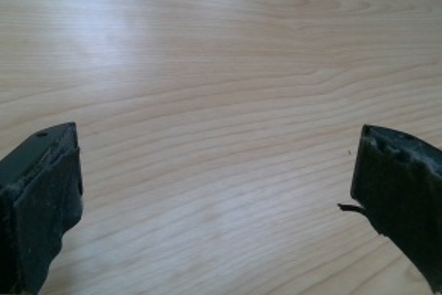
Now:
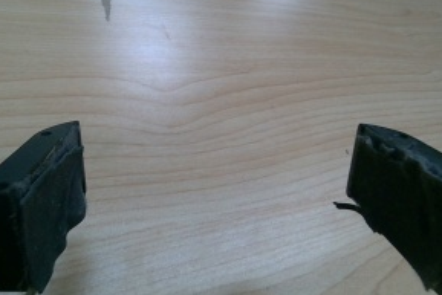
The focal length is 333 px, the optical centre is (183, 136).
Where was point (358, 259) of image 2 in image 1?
out of view
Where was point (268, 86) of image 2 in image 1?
[97, 104]
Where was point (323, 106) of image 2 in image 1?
[167, 125]
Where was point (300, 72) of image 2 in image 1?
[149, 82]
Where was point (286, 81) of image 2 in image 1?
[126, 96]
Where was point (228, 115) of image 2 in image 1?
hidden
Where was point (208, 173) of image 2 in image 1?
out of view
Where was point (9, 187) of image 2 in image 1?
on the gripper
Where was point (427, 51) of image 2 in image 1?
[316, 46]
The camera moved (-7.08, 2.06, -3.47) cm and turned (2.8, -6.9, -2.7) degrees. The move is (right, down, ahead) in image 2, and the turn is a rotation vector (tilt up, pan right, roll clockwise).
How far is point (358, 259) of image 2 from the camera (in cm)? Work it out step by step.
Match in image 1: out of view, so can't triangulate
Depth by eye ≈ 13.3 cm
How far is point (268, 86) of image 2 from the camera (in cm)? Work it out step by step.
Match in image 1: (97, 104)
Lens distortion: small
With the camera's turn undone = (97, 104) rotated by (-2.8, 6.9, 2.7) degrees = (140, 118)
Shift in x = 140 − 268 = -128 px
Pixels from centre = 140 − 183 = -43 px
Depth = (focal length × move right − pixels from centre × move ahead) / shift = (333 × (-7.08) − (-43) × (-3.47)) / (-128) = (-2357.64 − 149.21) / (-128) = -2506.85 / (-128) = 19.6 cm
